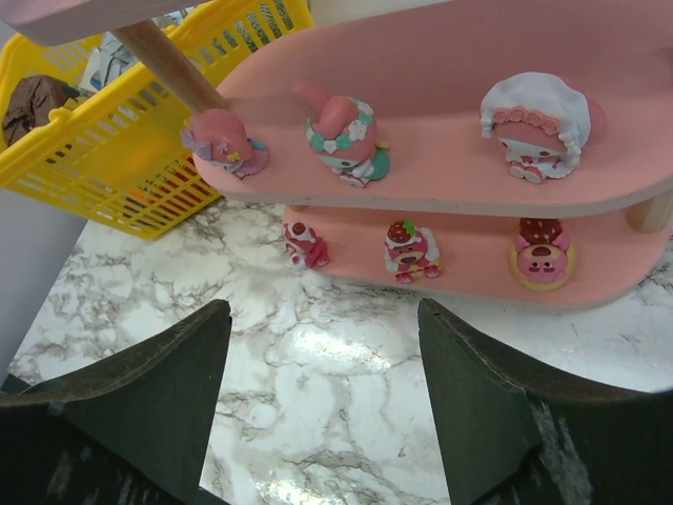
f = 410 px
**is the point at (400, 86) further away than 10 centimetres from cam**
Yes.

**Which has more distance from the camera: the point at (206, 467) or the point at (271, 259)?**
The point at (271, 259).

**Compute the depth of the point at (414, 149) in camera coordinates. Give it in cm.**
27.3 centimetres.

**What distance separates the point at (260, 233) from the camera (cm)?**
57.2 centimetres.

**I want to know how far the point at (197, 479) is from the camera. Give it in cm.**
11.4 centimetres.

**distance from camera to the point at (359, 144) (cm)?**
23.8 centimetres.

